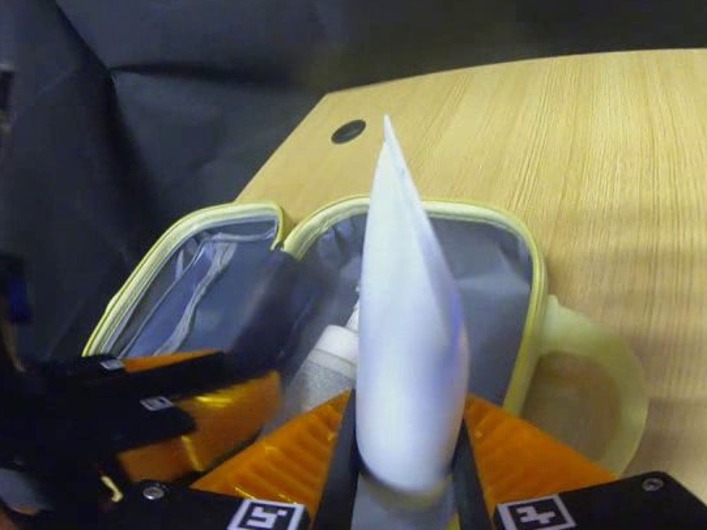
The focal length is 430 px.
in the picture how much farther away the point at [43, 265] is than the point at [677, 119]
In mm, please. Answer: 370 mm
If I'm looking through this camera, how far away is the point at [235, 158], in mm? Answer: 825 mm
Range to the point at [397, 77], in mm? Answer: 550 mm
